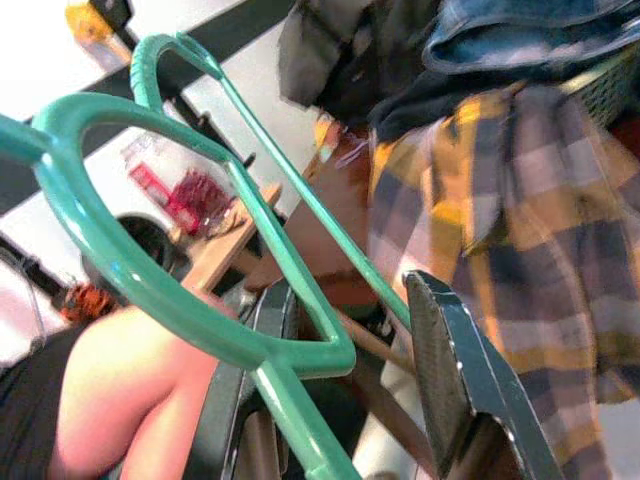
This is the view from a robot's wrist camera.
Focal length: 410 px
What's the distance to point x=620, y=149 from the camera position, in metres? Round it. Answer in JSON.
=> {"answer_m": 0.33}
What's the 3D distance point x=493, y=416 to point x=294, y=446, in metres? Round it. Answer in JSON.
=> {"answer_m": 0.03}
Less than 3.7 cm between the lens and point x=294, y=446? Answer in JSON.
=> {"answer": false}
